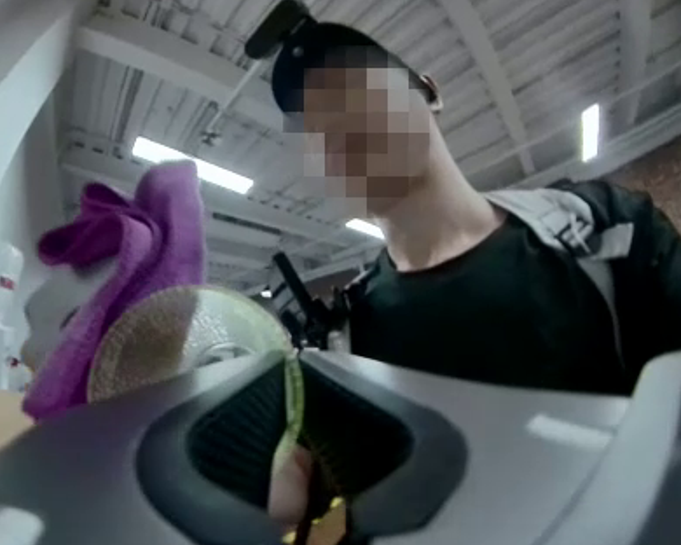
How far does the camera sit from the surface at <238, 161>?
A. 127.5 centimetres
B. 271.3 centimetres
B.
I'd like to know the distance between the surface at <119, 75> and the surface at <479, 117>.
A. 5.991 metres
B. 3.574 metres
B.
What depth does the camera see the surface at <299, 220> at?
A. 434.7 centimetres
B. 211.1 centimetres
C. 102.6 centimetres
A.
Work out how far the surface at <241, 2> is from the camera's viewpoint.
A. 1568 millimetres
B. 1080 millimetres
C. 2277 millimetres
B.
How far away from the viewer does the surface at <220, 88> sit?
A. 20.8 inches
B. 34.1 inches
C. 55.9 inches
C.
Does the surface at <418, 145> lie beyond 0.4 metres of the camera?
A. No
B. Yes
A.
